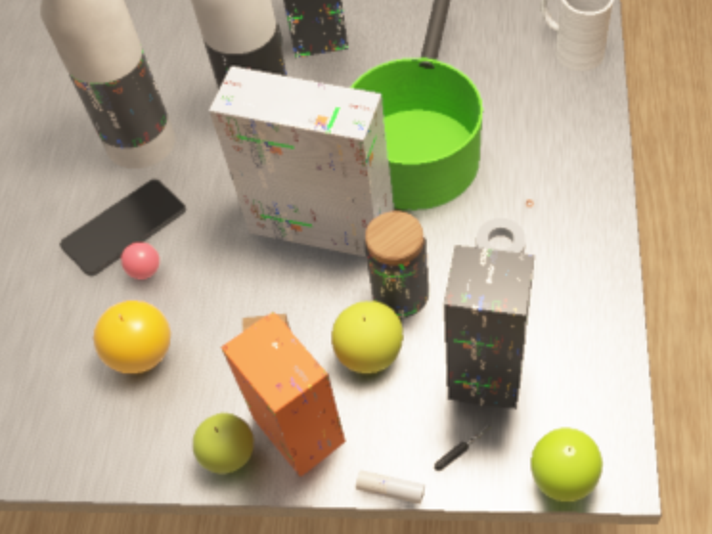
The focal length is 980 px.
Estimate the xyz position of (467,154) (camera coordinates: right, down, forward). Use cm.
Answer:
(13.5, -13.6, 117.1)

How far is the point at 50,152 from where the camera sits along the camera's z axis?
1.325 m

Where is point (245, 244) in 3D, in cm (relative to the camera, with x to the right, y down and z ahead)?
(-13.1, -2.8, 121.8)

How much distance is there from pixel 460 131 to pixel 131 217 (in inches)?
16.77

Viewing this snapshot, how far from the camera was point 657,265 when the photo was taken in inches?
82.42

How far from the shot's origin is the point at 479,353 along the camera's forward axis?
3.181ft

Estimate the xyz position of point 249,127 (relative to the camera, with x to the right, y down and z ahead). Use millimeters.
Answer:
(-108, -145, 1043)

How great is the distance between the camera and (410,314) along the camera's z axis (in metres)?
1.130

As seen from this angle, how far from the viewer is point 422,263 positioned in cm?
106.2

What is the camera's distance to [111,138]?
1.253m

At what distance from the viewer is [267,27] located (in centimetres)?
117.0

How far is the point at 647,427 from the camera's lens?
103.4 cm

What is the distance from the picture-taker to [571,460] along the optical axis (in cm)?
95.2

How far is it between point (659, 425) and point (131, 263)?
1.165 meters
